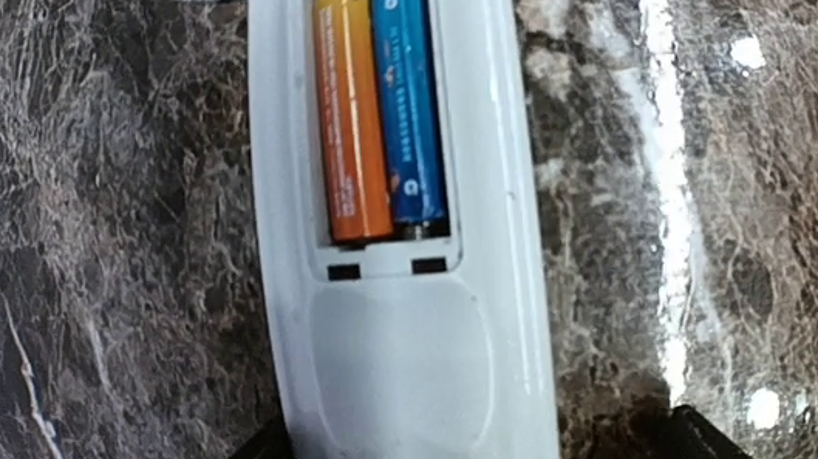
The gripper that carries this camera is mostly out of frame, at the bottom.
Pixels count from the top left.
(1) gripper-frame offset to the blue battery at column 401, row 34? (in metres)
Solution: left: 0.014, up: 0.071, forward: 0.023
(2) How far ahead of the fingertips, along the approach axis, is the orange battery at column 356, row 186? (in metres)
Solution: 0.011
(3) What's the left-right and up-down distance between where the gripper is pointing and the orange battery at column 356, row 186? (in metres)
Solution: left: 0.021, up: 0.050
